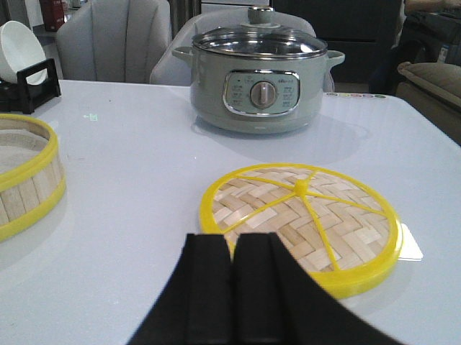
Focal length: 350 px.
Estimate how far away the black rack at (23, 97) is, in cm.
67.4
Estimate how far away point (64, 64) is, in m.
1.458
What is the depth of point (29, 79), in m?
0.677
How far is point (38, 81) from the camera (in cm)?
70.2
